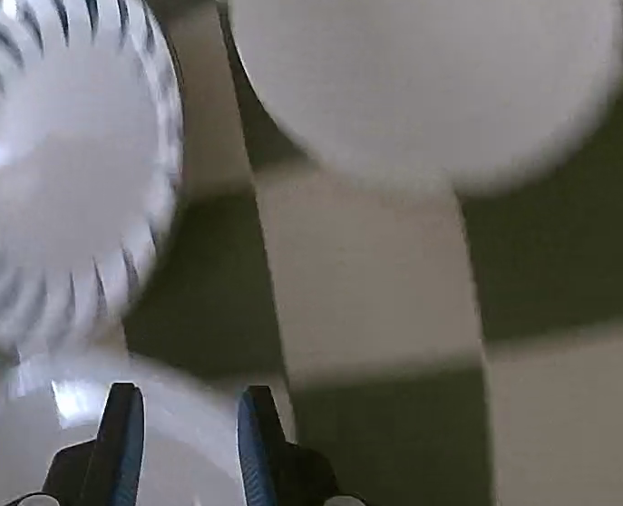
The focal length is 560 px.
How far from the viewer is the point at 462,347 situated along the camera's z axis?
0.624ft

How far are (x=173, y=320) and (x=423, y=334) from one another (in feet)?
0.34

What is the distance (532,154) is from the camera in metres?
0.13

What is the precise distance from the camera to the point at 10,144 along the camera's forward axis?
26.1cm

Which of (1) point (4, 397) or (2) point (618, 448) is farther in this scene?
(1) point (4, 397)

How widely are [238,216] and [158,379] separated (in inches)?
2.94

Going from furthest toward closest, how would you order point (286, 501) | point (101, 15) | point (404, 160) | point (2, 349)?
1. point (2, 349)
2. point (101, 15)
3. point (404, 160)
4. point (286, 501)

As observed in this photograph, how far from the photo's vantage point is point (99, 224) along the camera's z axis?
241mm

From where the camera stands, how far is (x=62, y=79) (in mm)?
249

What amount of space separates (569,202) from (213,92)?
145 mm

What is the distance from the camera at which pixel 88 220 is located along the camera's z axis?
24.4 centimetres

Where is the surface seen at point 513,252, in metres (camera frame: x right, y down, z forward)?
(0.070, 0.000, 0.185)

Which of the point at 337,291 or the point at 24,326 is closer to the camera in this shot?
the point at 337,291

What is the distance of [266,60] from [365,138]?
0.121ft

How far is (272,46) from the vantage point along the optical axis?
0.519 ft

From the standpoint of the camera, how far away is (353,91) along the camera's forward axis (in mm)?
163

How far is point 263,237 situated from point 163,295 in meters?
0.05

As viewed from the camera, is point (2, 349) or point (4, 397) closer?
point (4, 397)

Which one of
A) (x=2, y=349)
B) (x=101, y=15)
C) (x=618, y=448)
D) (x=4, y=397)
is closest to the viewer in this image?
(x=618, y=448)

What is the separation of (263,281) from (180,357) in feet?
0.17

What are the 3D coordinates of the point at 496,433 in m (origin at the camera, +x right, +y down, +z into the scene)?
(0.068, 0.063, 0.185)

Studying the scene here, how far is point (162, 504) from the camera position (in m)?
0.23

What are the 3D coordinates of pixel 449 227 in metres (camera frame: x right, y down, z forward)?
(0.049, -0.009, 0.192)
